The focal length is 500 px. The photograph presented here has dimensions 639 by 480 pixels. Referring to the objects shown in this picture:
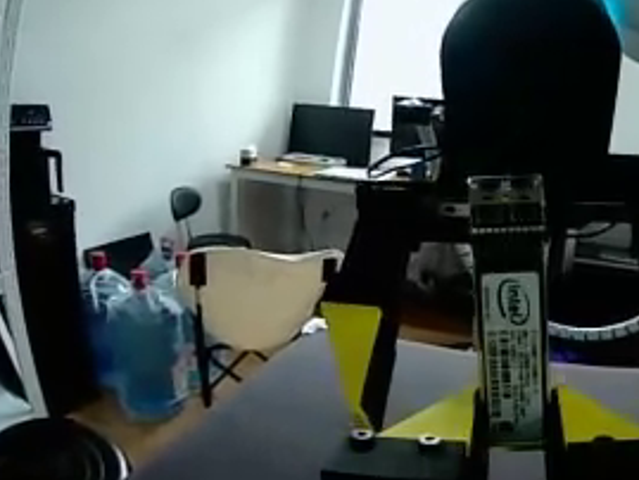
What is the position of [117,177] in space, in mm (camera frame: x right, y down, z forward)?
(-981, -261, 2227)

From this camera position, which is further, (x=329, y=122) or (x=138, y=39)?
(x=329, y=122)

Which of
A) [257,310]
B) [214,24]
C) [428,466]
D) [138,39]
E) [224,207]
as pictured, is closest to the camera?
[428,466]

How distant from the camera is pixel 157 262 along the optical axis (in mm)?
2095

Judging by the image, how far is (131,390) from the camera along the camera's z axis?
1.69 m

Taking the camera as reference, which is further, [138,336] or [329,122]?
[329,122]

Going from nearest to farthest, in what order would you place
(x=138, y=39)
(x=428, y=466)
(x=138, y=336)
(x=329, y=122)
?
(x=428, y=466), (x=138, y=336), (x=138, y=39), (x=329, y=122)

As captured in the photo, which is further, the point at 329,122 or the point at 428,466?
the point at 329,122

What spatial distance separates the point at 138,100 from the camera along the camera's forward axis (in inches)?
88.11

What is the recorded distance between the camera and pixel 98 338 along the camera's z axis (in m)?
1.74

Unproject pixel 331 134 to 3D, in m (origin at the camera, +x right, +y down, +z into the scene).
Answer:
(0.061, -0.667, 3.179)

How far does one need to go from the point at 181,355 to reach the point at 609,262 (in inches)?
80.19

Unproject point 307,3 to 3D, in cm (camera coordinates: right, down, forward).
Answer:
(-17.9, -158.1, 319.1)

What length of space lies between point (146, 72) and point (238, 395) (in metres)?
2.12

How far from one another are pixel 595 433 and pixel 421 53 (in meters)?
3.20

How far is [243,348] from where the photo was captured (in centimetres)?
151.1

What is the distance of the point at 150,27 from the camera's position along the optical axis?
2.17 m

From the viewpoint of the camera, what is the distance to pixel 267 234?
10.468 ft

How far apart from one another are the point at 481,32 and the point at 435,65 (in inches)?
119.92

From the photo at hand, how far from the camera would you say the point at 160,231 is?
8.269 ft

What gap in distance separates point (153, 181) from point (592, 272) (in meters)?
2.25

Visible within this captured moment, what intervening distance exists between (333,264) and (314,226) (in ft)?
6.07

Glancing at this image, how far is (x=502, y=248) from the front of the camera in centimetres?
8.9
